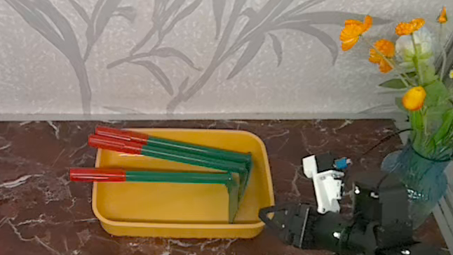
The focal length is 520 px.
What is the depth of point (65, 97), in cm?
123.8
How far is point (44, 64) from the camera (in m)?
1.16
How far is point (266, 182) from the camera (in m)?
1.03
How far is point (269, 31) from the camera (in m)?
1.10
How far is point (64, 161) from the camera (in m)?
1.15
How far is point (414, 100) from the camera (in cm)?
85.3
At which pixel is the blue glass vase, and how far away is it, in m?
(419, 170), 0.929 m
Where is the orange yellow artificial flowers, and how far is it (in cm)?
(435, 101), 89.1 cm
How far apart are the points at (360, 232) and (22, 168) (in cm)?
72.7
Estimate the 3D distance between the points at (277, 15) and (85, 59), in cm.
42.4
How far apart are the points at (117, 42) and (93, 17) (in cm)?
7.9
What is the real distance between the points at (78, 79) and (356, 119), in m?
0.68
